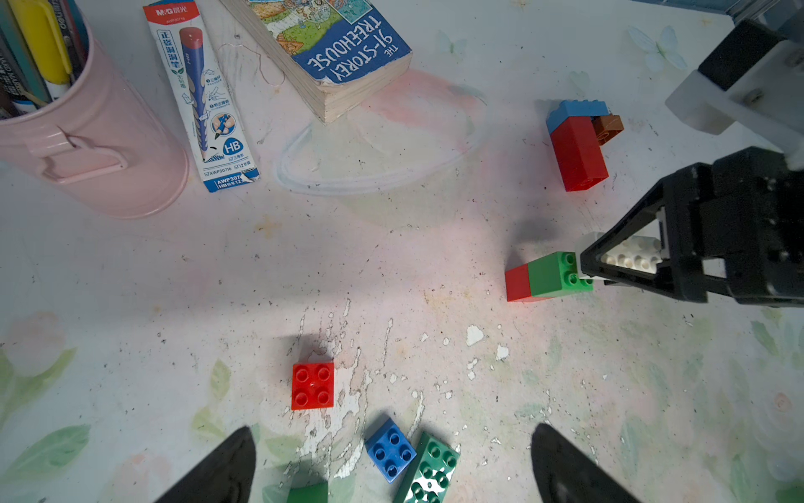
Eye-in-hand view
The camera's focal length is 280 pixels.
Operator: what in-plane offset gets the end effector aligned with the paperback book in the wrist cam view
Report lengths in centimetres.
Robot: left 4.7, up 14.8
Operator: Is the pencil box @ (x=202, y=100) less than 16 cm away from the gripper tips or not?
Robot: nope
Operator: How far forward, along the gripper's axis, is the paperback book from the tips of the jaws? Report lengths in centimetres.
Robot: 30.0
